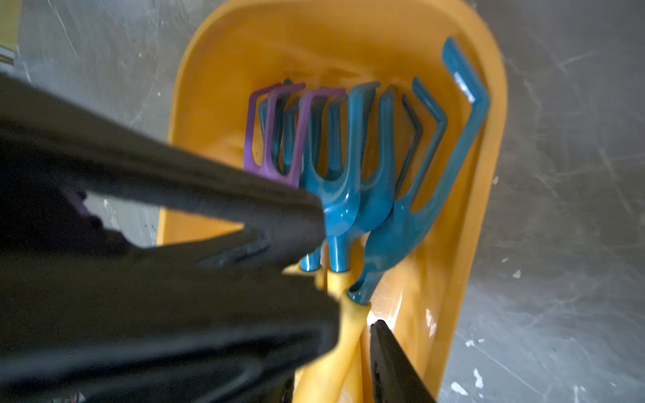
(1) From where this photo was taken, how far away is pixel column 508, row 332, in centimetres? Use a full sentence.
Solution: From where the picture was taken, pixel column 508, row 332 is about 13.5 cm away.
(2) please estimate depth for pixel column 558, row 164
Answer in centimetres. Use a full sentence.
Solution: From where the picture was taken, pixel column 558, row 164 is about 12.5 cm away.
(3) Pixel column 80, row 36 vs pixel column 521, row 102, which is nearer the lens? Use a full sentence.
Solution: For pixel column 80, row 36 versus pixel column 521, row 102, closer to the camera is pixel column 521, row 102.
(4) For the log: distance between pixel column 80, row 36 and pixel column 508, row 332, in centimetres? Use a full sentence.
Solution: From pixel column 80, row 36 to pixel column 508, row 332 it is 51.2 cm.
